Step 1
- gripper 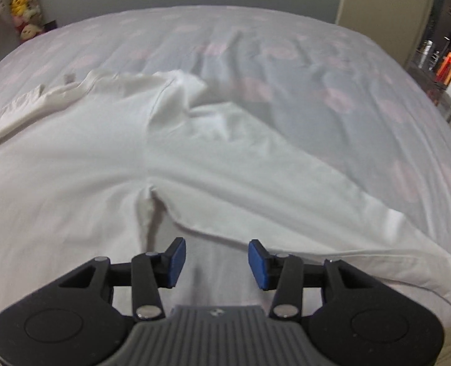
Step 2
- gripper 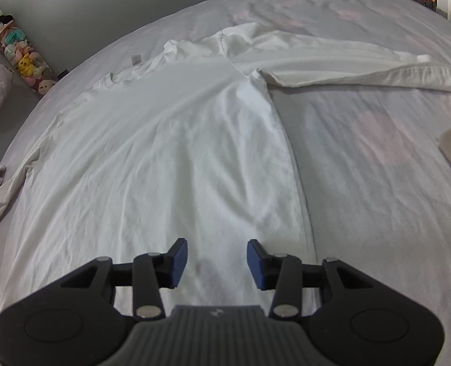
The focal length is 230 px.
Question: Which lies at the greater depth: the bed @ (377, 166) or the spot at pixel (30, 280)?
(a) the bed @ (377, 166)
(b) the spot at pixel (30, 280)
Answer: b

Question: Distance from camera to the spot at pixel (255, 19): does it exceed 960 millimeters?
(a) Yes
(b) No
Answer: b

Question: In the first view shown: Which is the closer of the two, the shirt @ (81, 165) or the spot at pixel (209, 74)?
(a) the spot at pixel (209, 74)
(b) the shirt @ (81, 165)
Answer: b

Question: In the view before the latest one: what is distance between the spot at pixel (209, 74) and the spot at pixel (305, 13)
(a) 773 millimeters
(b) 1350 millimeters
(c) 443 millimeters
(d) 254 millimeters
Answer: b

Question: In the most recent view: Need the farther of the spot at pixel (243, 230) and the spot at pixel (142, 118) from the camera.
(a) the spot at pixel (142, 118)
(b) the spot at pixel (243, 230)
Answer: a

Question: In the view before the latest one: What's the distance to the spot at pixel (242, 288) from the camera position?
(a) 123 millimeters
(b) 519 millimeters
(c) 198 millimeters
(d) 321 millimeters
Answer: c

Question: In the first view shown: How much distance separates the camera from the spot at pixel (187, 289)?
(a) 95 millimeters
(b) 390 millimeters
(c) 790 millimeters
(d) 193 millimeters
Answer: d

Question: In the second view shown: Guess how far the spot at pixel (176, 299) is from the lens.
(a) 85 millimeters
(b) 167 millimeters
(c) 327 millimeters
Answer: b

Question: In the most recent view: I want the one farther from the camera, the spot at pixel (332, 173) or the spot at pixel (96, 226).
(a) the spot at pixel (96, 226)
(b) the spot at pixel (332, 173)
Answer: a

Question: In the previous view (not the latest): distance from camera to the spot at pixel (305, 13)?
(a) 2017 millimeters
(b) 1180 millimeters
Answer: b

